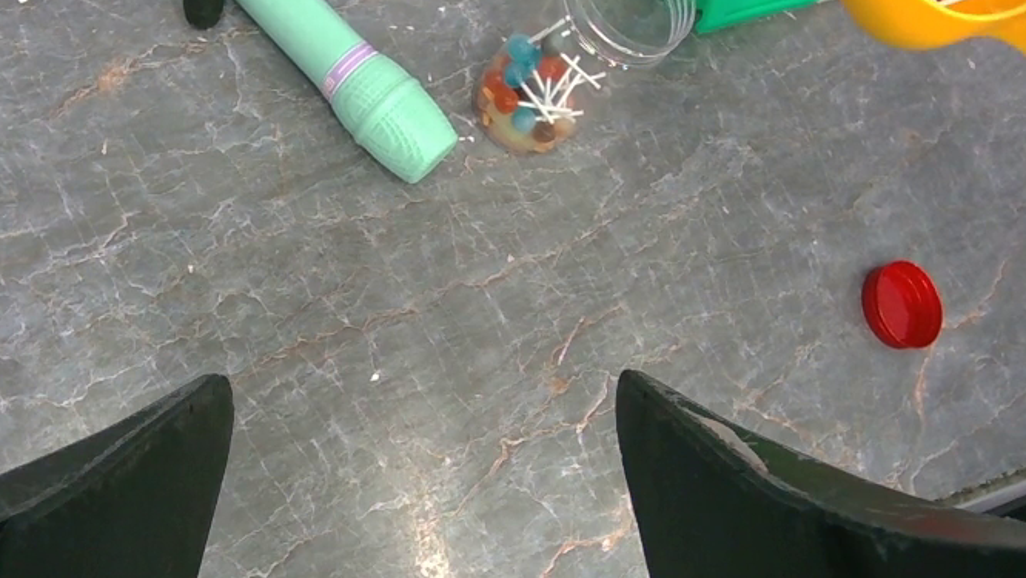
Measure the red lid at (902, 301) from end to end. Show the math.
Actual span ≈ 6.2 cm
Endpoints: (902, 261), (902, 347)
Apparent span = 347 − 261 = 86 px
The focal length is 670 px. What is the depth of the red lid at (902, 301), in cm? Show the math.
Depth = focal length × actual span / apparent span = 670 × 6.2 / 86 = 48.3 cm
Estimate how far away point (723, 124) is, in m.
0.461
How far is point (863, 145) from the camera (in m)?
0.506
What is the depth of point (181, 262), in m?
0.325
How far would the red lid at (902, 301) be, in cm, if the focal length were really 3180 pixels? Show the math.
Depth = focal length × actual span / apparent span = 3180 × 6.2 / 86 = 229.3 cm
